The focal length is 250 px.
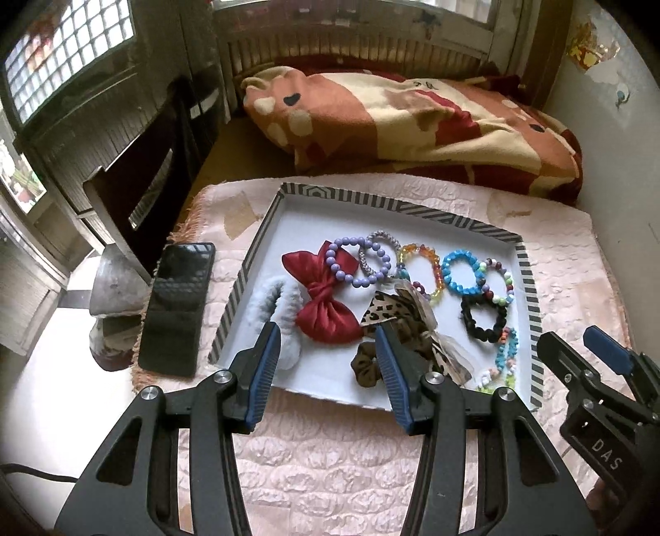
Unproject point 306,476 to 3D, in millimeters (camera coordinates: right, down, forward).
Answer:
(-18, 183, 169)

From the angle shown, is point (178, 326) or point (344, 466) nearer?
point (344, 466)

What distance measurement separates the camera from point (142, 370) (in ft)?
0.677

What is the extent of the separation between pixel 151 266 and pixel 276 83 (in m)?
0.374

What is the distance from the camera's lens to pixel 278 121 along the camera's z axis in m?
0.277

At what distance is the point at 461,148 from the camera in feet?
0.975

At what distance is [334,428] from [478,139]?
0.411 m

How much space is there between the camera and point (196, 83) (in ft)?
1.368

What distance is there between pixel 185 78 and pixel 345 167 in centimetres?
46.7

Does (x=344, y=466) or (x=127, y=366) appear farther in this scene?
(x=127, y=366)

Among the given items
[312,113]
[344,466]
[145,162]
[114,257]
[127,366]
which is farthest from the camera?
[127,366]

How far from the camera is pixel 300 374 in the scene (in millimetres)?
217

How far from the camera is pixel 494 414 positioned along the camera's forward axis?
59 millimetres

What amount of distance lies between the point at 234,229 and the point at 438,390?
0.290 m

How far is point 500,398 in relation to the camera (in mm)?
62

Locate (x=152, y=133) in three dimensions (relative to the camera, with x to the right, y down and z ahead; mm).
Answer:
(-289, -226, 303)

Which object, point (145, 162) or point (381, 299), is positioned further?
point (145, 162)

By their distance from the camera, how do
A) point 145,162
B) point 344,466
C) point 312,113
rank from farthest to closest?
point 145,162, point 312,113, point 344,466

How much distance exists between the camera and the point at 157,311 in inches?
9.33

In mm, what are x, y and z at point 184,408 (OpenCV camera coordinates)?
(-47, 46, 65)

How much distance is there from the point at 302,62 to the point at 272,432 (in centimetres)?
61.9

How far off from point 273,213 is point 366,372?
19.8 cm

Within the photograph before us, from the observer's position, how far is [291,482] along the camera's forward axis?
165mm
